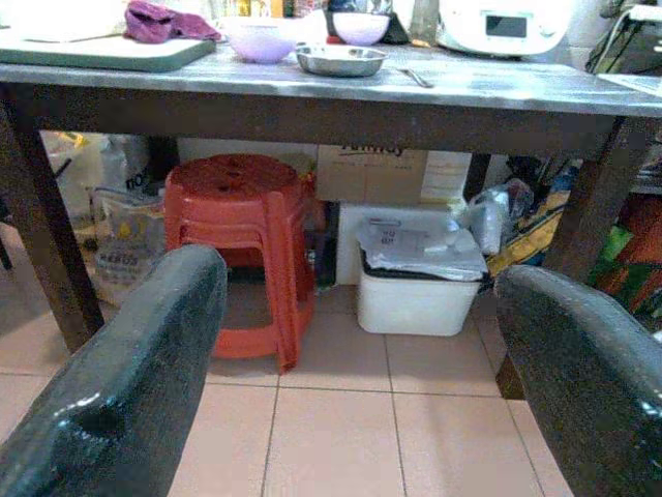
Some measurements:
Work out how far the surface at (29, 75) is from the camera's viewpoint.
0.597 metres

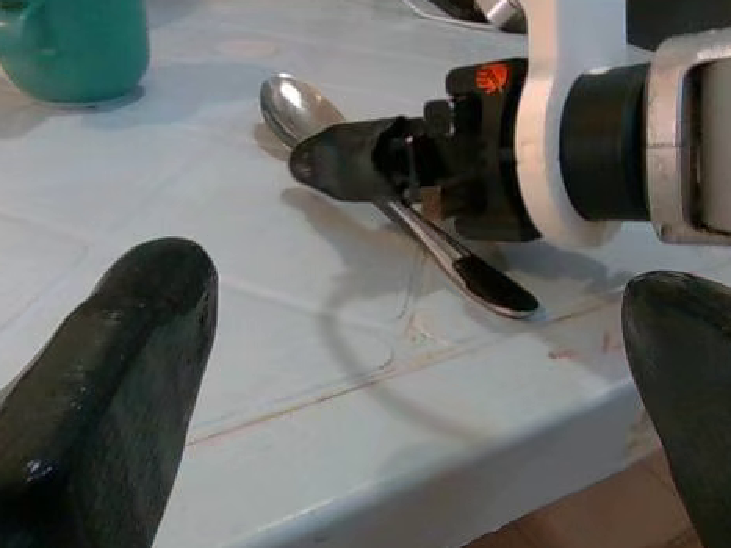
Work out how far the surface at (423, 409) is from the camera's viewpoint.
0.168 metres

